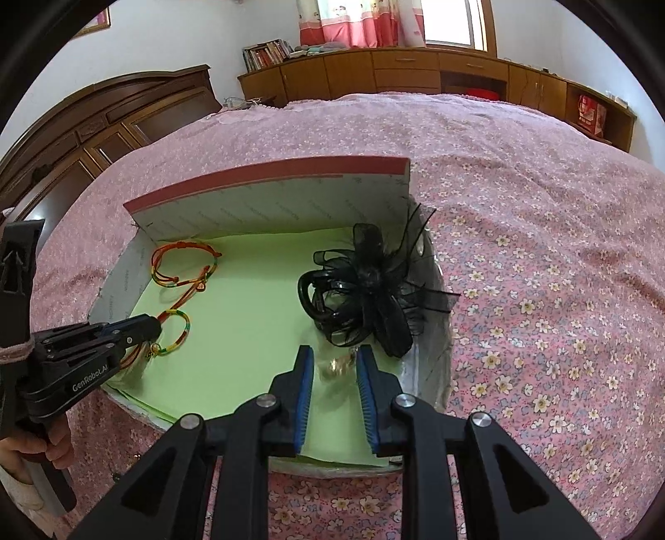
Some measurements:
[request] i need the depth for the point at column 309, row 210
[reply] approx. 7.0 in
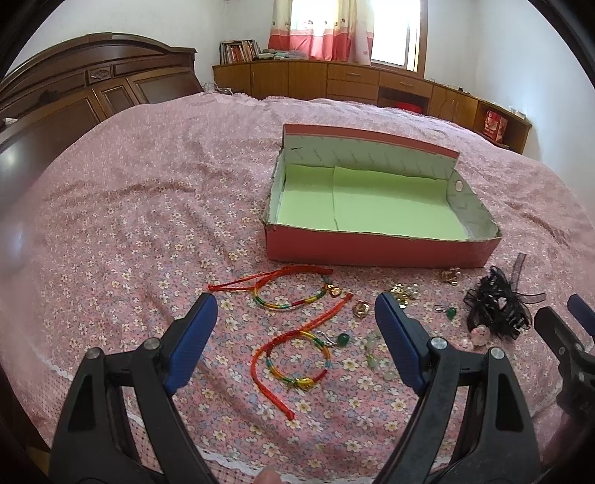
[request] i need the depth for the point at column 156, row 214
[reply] approx. 10.5 in
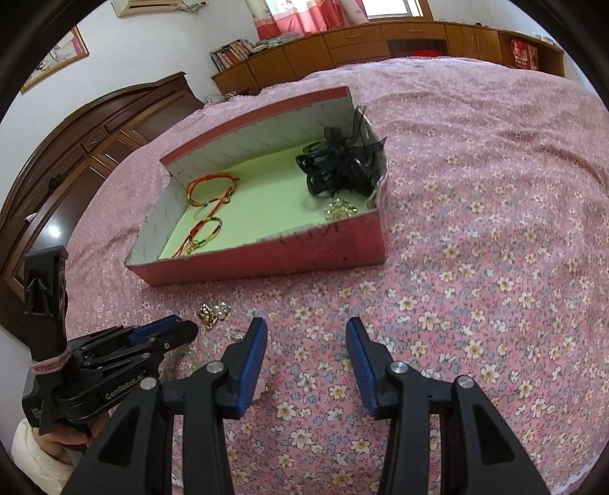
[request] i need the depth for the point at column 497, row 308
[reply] approx. 4.0 in
